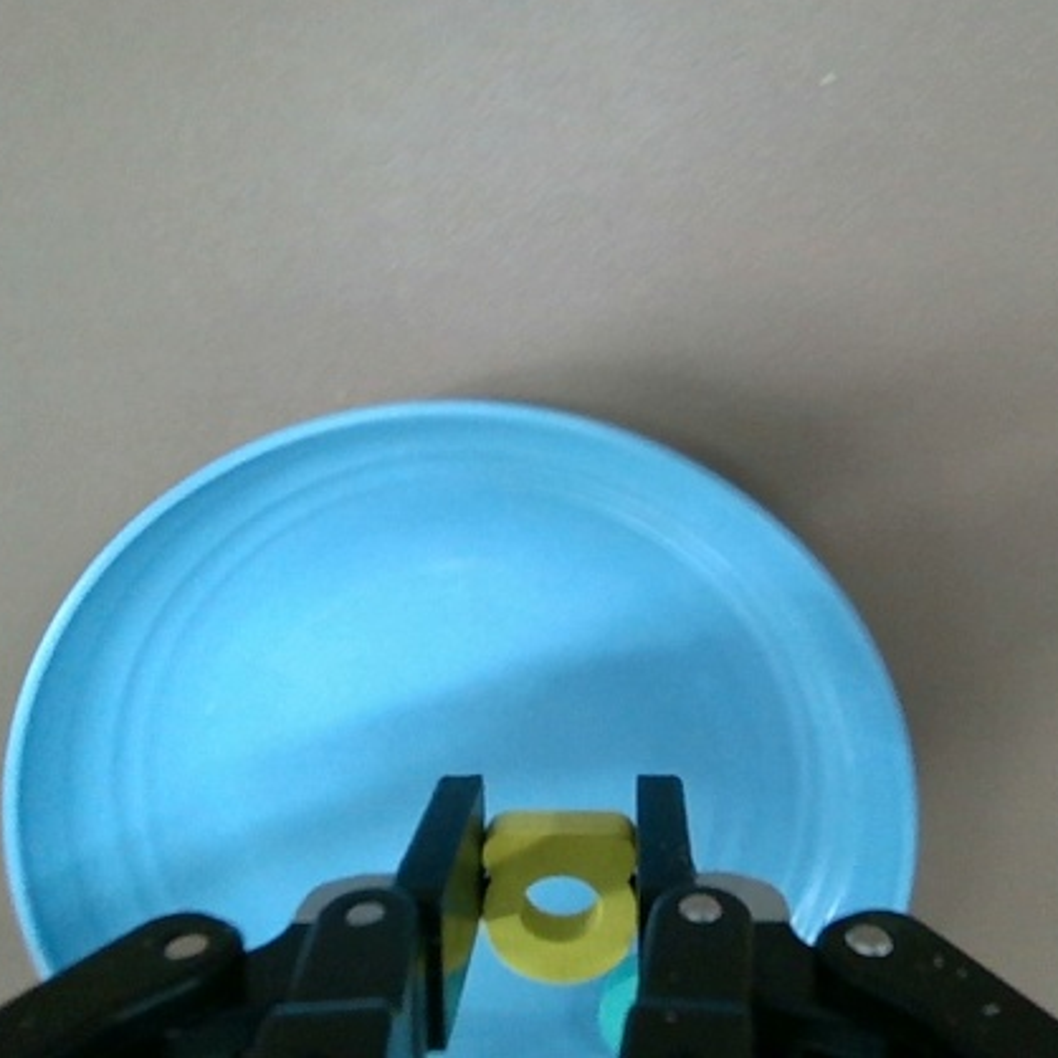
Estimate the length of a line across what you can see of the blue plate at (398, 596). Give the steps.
Physical size ≈ 18.0 cm
Edge pixels: (20, 697), (877, 654)
Size in pixels = sqrt((877 - 20)^2 + (697 - 654)^2) = 858 px
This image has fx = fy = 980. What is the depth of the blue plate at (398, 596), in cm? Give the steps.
Distance from the camera = focal length * physical size / size in pixels = 980 * 18.0 / 858 = 20.6 cm
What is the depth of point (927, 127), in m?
0.212
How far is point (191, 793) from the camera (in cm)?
23.0
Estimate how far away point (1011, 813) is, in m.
0.241
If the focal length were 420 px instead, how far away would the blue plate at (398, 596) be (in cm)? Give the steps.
Distance from the camera = focal length * physical size / size in pixels = 420 * 18.0 / 858 = 8.8 cm
